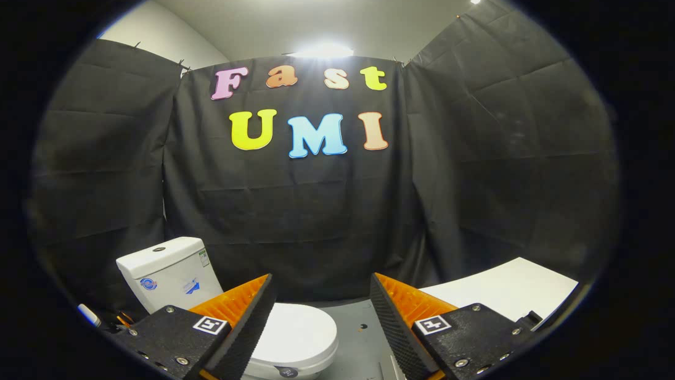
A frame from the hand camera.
Question: Please compute the straight-line distance between the white tank located at (170,274) and the spot at pixel (281,120).
a: 1154mm b: 2426mm c: 1673mm
Answer: a

Question: Say which is nearer to the lens: the spot at pixel (371,218) or the white tank located at (170,274).
a: the spot at pixel (371,218) b: the white tank located at (170,274)
Answer: b

Question: i need the depth for the spot at pixel (335,118)
a: 1231mm b: 1868mm
Answer: a

Question: What distance separates the spot at pixel (232,245) from the camera?
a: 1084mm b: 1566mm
Answer: a

Question: ok so the spot at pixel (281,120) and the spot at pixel (441,166), which one is further away from the camera in this shot
a: the spot at pixel (441,166) b: the spot at pixel (281,120)
Answer: b

Question: How far from the camera would you say the spot at pixel (325,79) is?
a: 715mm b: 406mm c: 2214mm d: 1258mm
Answer: d

Question: Say the depth of the spot at pixel (263,142).
a: 1725mm b: 2517mm c: 1182mm d: 3672mm
Answer: c

Question: distance from the spot at pixel (441,166) to the spot at pixel (263,142)?
a: 336mm b: 1054mm c: 1866mm d: 595mm
Answer: b

